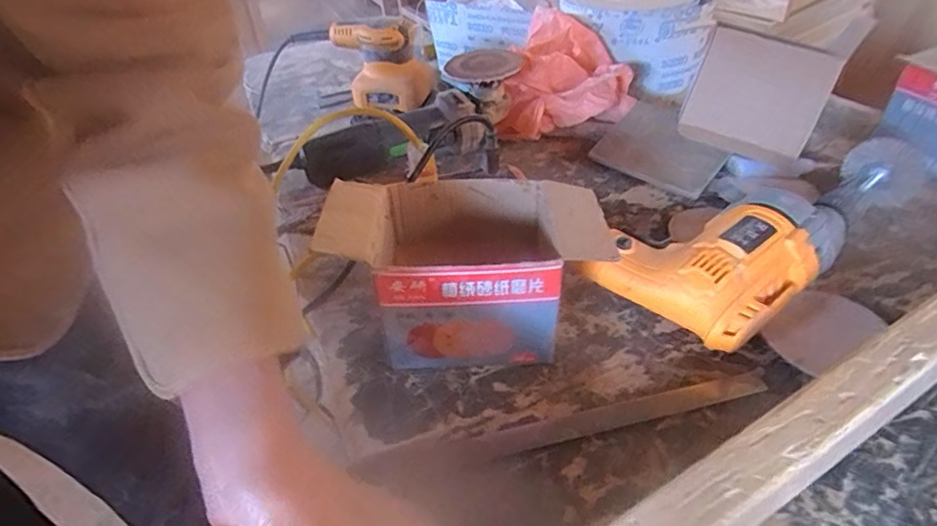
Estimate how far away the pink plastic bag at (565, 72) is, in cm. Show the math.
Opposite edges: (504, 83), (631, 83)
Real size ≈ 16.7 cm
Apparent size = 631 - 504 = 127 px
Focal length ≈ 530 px
Distance = focal length · real size / apparent size = 530 · 16.7 / 127 = 69.7 cm
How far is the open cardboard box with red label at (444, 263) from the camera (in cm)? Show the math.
Opposite edges: (312, 250), (618, 252)
Real size ≈ 24.3 cm
Apparent size = √((618 - 312)² + (252 - 250)²) = 306 px
Distance = focal length · real size / apparent size = 530 · 24.3 / 306 = 42.1 cm
